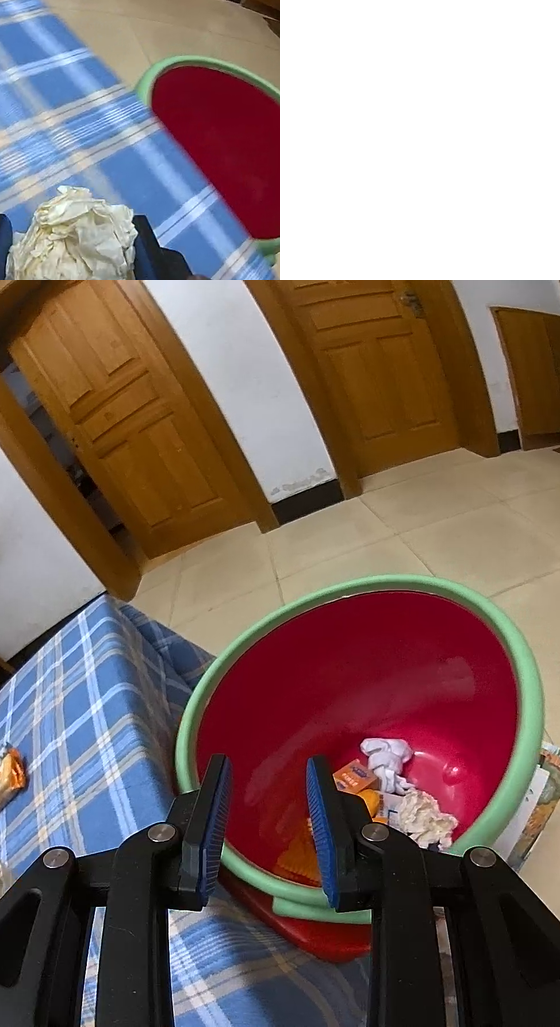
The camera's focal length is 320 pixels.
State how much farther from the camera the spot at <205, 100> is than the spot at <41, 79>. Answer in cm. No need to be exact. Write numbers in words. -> twenty centimetres
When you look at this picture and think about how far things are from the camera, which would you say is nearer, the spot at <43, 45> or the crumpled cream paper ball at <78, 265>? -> the crumpled cream paper ball at <78, 265>
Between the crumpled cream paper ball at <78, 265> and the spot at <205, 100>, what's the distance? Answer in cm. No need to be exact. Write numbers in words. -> thirty-six centimetres
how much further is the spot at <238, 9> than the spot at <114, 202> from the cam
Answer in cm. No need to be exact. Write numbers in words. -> one hundred ninety-one centimetres
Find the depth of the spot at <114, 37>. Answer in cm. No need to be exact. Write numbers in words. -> one hundred twenty-seven centimetres
